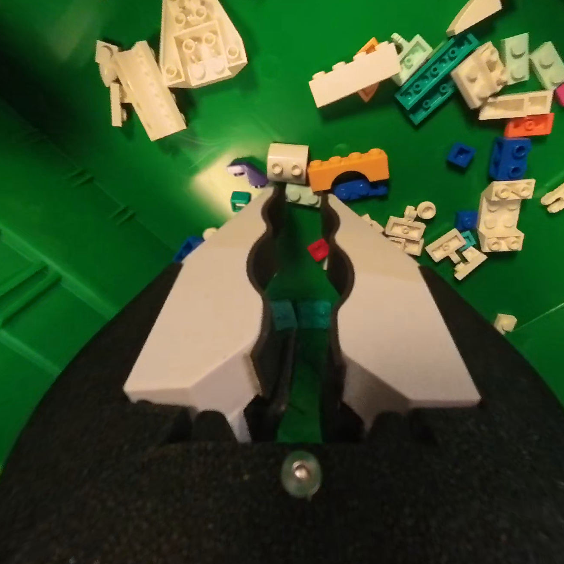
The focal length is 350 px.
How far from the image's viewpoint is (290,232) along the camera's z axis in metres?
0.161

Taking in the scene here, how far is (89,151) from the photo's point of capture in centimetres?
14.8

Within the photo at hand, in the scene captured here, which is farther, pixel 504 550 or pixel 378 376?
pixel 378 376

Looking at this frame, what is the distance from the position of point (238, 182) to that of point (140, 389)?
10.4 centimetres

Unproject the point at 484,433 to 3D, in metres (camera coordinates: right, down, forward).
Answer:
(0.034, 0.025, 0.061)

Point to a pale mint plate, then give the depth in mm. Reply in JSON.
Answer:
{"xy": [302, 196], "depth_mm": 147}

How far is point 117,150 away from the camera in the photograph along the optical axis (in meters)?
0.146

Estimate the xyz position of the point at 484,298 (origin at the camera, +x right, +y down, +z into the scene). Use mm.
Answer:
(102, 7, 171)

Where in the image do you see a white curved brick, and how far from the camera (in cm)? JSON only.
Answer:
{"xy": [287, 162], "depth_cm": 13.3}

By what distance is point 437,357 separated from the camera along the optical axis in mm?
72

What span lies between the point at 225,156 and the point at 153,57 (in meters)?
0.044

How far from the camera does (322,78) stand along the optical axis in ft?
0.381

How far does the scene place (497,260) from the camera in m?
0.159

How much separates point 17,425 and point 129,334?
4.6cm

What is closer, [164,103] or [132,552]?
[132,552]

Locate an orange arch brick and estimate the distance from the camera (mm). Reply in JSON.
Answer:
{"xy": [349, 168], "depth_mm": 132}

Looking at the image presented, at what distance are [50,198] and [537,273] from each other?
0.214 m

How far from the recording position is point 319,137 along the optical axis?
13.6 cm

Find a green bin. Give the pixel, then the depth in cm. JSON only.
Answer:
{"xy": [18, 266], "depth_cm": 11.6}

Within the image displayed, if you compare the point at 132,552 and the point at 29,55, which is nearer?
the point at 132,552

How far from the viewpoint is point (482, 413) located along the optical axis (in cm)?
6.4
